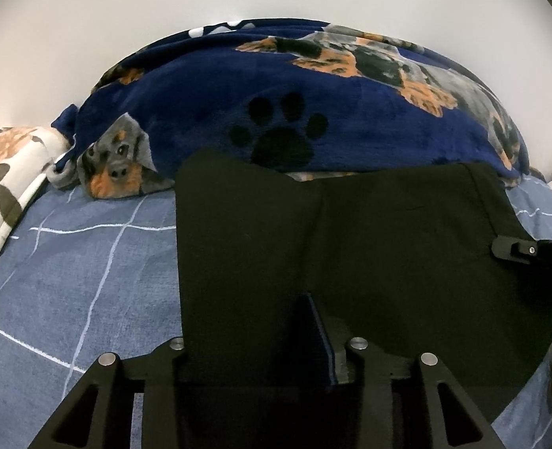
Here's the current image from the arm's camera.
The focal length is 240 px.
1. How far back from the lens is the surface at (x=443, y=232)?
148 millimeters
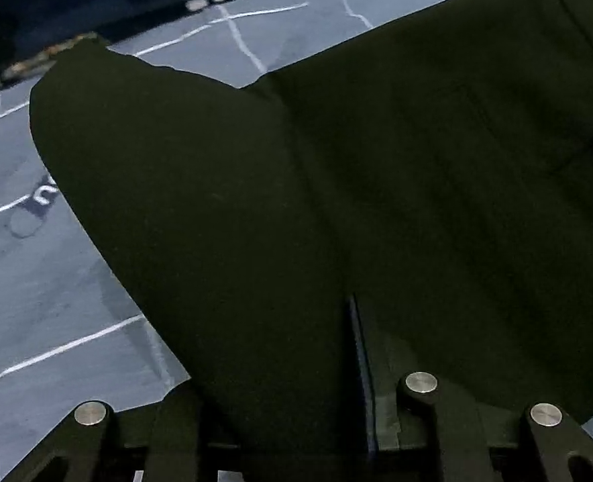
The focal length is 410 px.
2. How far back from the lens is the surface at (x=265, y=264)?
118 millimeters
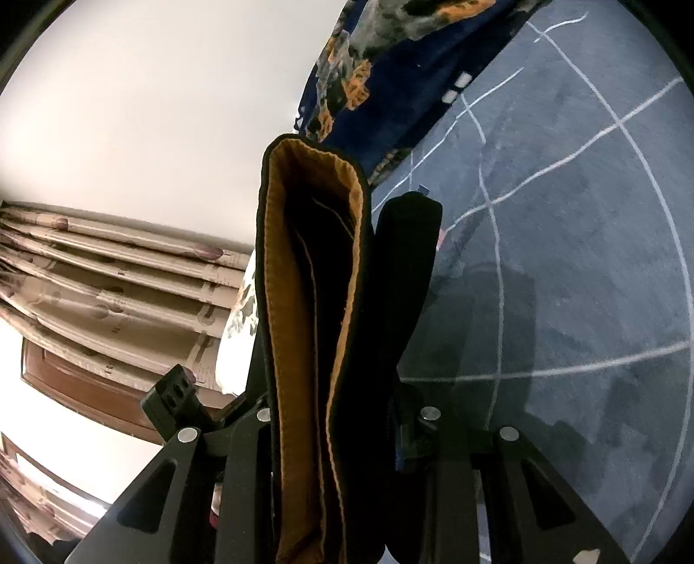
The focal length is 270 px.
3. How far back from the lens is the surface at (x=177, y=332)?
986 millimeters
